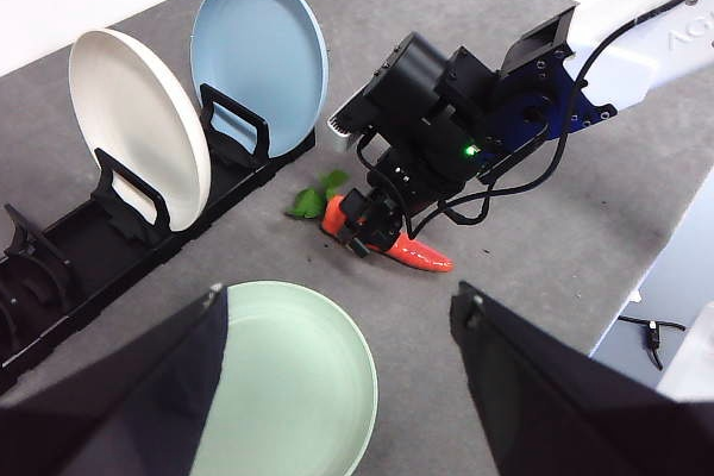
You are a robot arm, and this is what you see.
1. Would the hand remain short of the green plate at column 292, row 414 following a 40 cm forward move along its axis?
Nope.
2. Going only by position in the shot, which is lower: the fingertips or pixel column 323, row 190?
The fingertips.
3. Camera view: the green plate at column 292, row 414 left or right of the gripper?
left
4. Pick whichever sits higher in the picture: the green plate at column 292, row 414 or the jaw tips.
The jaw tips.
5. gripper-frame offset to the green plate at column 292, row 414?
Left 4.1 cm, down 25.3 cm, forward 23.6 cm.
